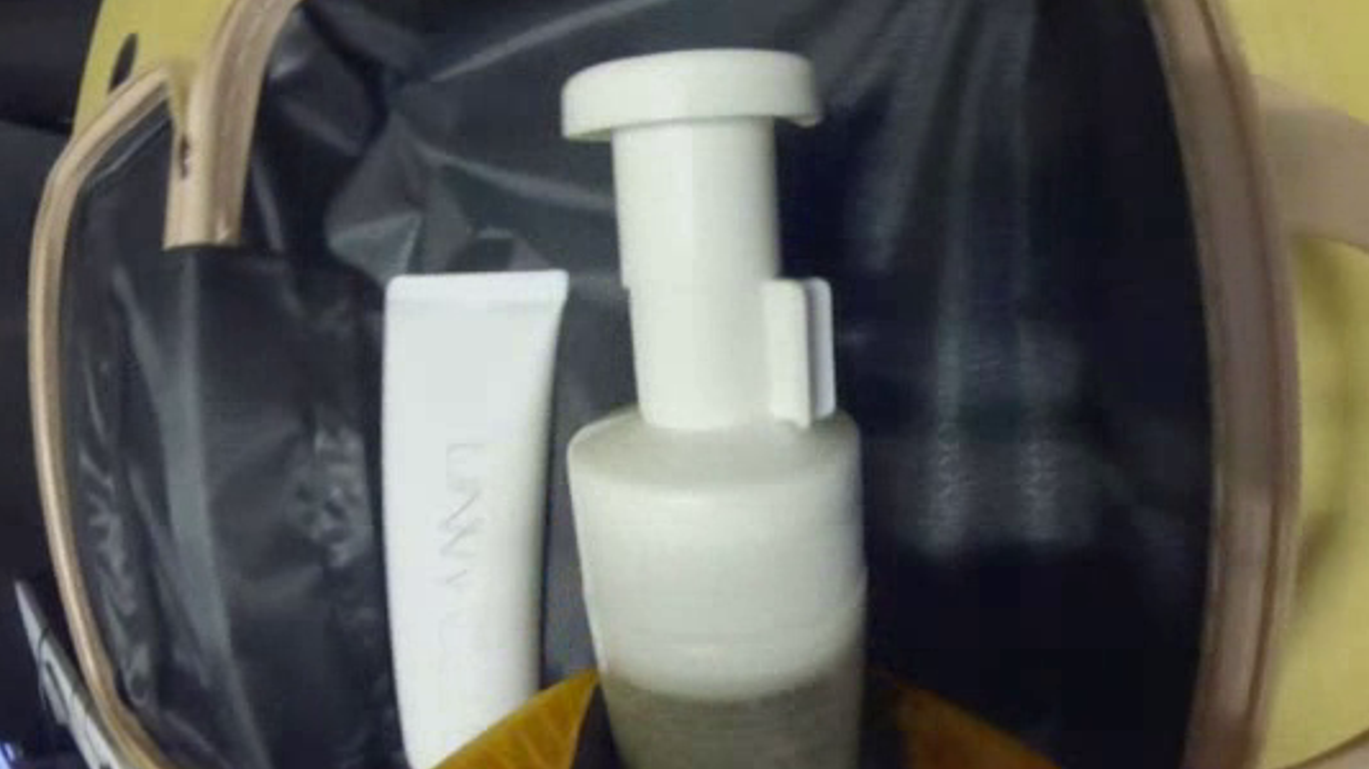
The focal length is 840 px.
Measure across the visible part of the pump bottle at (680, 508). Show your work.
True size ≈ 3.6 cm
Endpoints: (572, 516), (861, 495)
Size in pixels = √((861 - 572)² + (516 - 495)²) = 290 px
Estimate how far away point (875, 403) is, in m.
0.17
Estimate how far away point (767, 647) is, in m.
0.10
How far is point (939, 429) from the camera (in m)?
0.16
